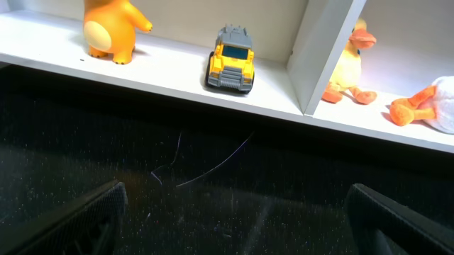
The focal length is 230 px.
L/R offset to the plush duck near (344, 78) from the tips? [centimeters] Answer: Right by 17.0 centimeters
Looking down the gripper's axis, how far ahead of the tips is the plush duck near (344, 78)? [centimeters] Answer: 29.1 centimeters
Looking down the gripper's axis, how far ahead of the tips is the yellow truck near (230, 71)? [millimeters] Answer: 217 millimeters
